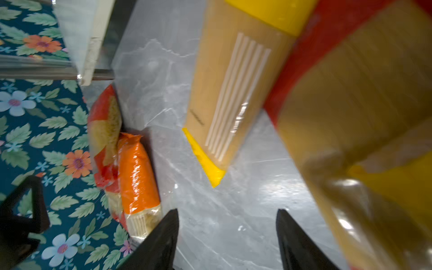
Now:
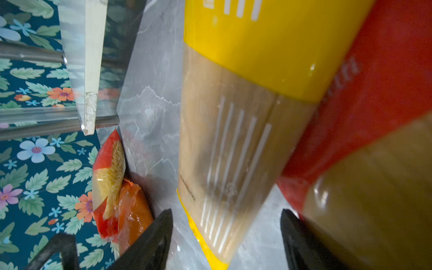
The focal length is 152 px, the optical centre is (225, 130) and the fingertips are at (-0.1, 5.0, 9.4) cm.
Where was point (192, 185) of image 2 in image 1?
[203, 113]
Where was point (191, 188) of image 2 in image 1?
[201, 117]
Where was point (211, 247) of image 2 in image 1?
[213, 159]
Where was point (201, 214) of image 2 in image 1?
[207, 136]
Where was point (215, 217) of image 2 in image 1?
[219, 134]
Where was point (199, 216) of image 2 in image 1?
[205, 139]
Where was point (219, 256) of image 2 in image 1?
[219, 164]
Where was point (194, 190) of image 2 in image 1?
[204, 117]
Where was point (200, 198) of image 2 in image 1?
[208, 122]
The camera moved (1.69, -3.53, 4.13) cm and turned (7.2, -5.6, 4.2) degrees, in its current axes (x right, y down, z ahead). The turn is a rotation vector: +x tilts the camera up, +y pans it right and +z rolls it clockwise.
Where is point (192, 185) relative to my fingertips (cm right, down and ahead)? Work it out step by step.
Match in image 1: (203, 113)
Lens distortion: small, but non-square pixels can throw off triangulation
Depth: about 11.5 cm
Right of the camera: about -2.5 cm
Down from the camera: about 3.9 cm
From the fingertips = (right, down, depth) - fingertips = (-2.5, 3.9, 11.5) - (-0.1, 5.0, 9.4) = (-2.4, -1.1, 2.1) cm
Between the fingers? no
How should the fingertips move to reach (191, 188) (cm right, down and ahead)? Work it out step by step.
Match in image 1: (201, 117)
Lens distortion: small, but non-square pixels can throw off triangulation
Depth: about 11.9 cm
Right of the camera: about -2.7 cm
Down from the camera: about 4.3 cm
From the fingertips = (right, down, depth) - fingertips = (-2.7, 4.3, 11.9) - (-0.1, 5.0, 9.4) = (-2.6, -0.7, 2.5) cm
Between the fingers? no
